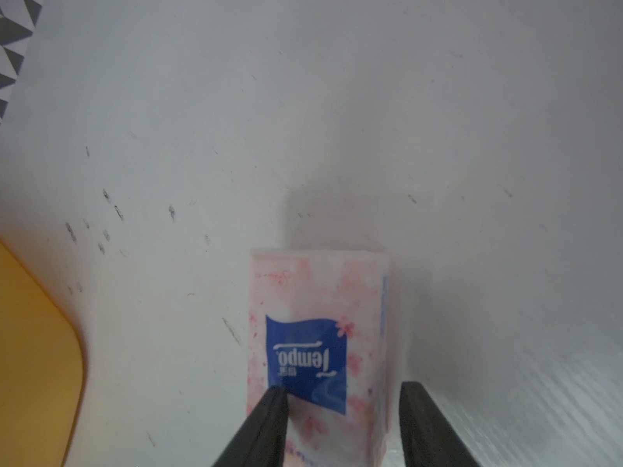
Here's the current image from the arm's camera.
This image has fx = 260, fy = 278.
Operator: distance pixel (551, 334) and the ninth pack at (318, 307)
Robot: 7.6 cm
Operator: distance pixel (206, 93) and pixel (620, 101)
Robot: 17.1 cm
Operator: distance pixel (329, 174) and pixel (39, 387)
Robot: 21.3 cm
